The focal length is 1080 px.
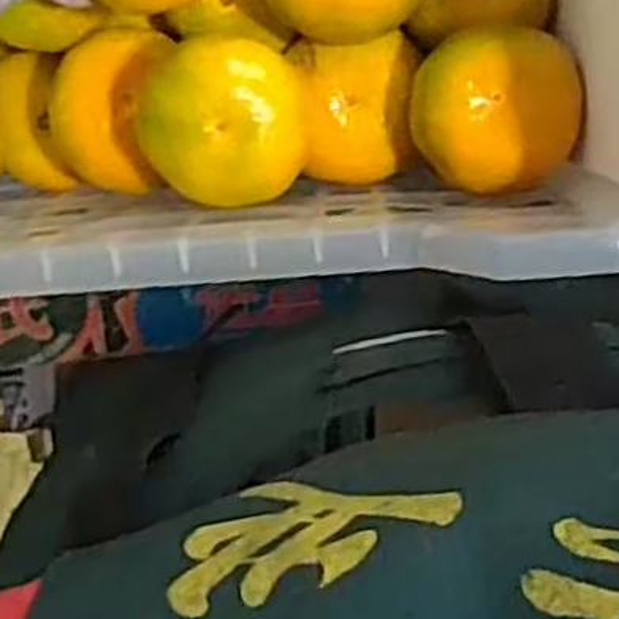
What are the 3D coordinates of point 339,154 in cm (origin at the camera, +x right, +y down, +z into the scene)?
(1.3, -6.5, 44.7)

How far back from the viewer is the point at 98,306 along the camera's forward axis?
59.1 centimetres

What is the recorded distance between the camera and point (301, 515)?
0.215 meters

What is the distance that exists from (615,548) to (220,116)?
0.856ft

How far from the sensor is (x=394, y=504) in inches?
8.17

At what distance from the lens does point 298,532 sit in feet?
0.682

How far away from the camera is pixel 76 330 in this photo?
0.591 meters

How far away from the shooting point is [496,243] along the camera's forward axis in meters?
0.366

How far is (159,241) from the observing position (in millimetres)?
385

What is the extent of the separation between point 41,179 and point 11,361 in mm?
130

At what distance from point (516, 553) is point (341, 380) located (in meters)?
0.150

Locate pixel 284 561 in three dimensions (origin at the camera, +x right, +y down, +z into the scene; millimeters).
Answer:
(-4, 45, 199)

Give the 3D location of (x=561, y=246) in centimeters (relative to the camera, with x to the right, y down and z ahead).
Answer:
(8.6, -2.2, 36.0)

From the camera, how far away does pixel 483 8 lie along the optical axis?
433 millimetres

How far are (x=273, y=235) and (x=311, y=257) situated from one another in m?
0.015

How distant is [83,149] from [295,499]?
268mm

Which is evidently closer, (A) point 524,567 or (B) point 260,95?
(A) point 524,567

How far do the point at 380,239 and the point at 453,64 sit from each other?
80 millimetres

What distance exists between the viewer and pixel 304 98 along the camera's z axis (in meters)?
0.420
